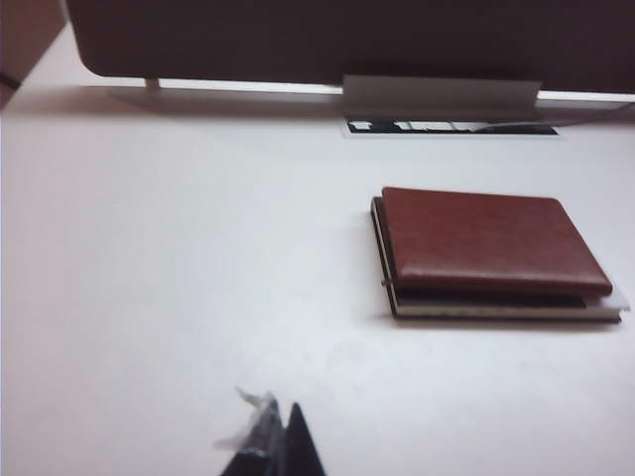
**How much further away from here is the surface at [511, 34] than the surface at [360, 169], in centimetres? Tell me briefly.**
By about 12.8 cm.

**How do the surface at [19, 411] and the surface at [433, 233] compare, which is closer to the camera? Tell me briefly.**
The closer one is the surface at [19, 411].

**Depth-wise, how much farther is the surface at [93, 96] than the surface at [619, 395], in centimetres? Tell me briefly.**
Approximately 32.0 cm.

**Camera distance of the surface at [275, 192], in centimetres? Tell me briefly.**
I'd estimate 58.6 cm.

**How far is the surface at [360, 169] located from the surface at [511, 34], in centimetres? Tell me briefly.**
Close to 38.8 cm.

